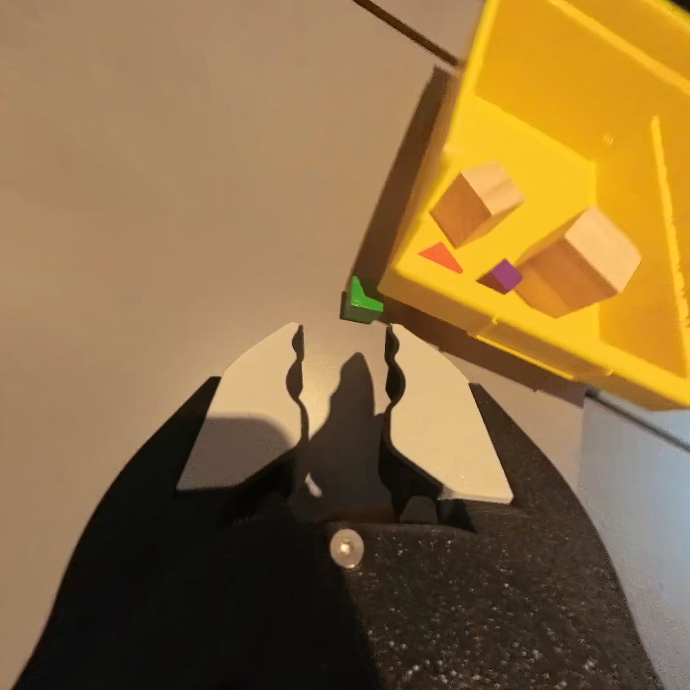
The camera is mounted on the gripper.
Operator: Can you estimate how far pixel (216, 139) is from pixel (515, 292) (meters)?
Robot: That's roughly 0.247 m.
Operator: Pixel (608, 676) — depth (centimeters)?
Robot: Roughly 3.7 cm from the viewpoint.
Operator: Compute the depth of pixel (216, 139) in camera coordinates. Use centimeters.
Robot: That's 20.2 cm.
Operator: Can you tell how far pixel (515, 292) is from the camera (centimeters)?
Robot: It's roughly 22.7 cm from the lens.
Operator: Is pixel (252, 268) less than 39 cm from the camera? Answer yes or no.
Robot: yes
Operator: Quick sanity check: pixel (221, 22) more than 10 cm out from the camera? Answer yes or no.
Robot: yes
